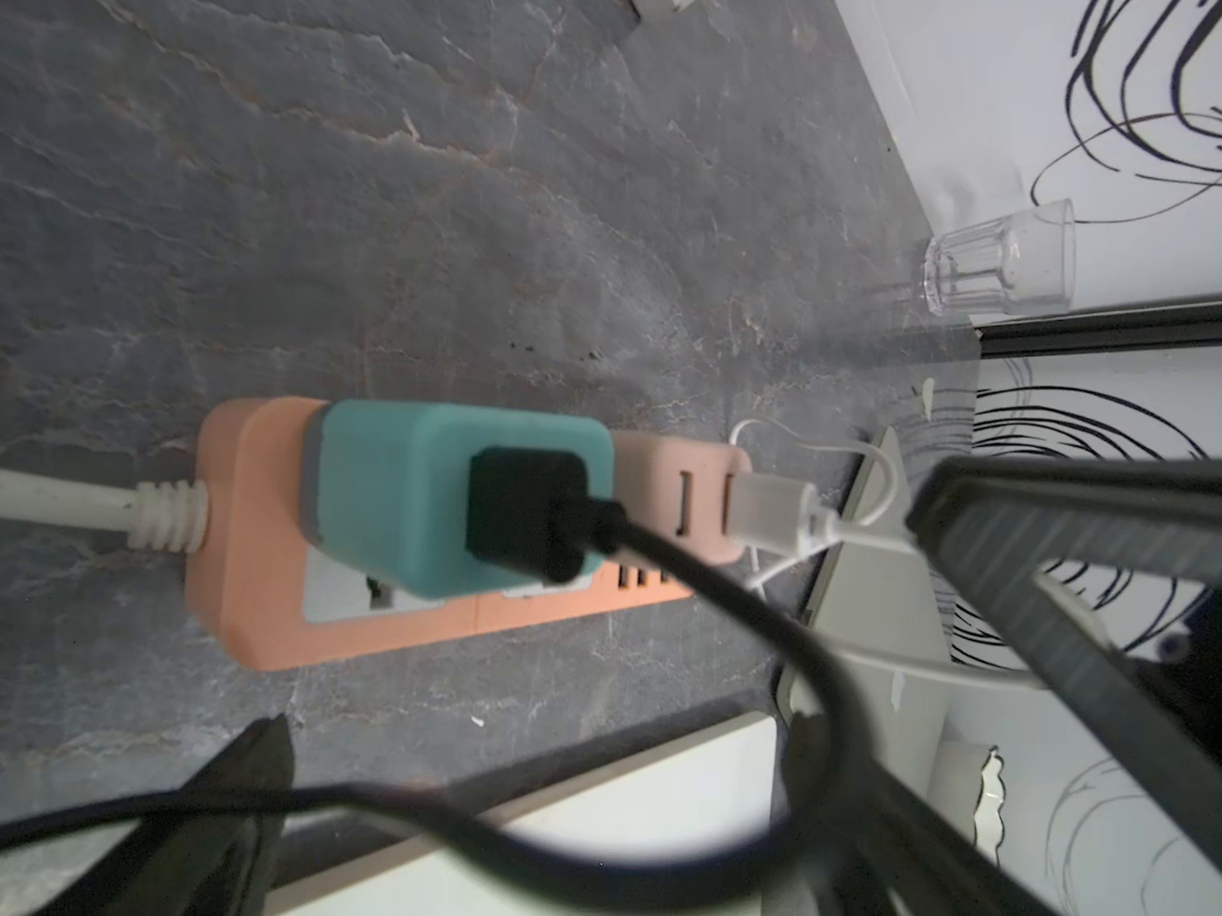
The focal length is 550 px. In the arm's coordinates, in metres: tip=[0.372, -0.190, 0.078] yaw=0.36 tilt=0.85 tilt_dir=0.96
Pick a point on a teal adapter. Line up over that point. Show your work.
Teal adapter: pixel (394, 526)
Where the gripper would land: (354, 626)
Offset right in the image ≈ -0.026 m (as if seen from straight overhead; perspective puts the point's pixel right of the landing spot)
Offset up in the image ≈ 0.038 m
Image right, in the arm's axes = (cos(yaw), sin(yaw)) = (cos(0.36), sin(0.36)) = (0.936, 0.352)
Image up, in the arm's axes = (-sin(yaw), cos(yaw)) = (-0.352, 0.936)
Move = offset right * image right + offset up * image up = -0.026 * (0.936, 0.352) + 0.038 * (-0.352, 0.936) = (-0.038, 0.026) m
New position = tip + move = (0.372, -0.190) + (-0.038, 0.026) = (0.334, -0.164) m
Length of the move = sqrt((-0.038)^2 + 0.026^2) = 0.046 m
Lined up before moving (within 0.02 m)? 0.046 >= 0.02, so no
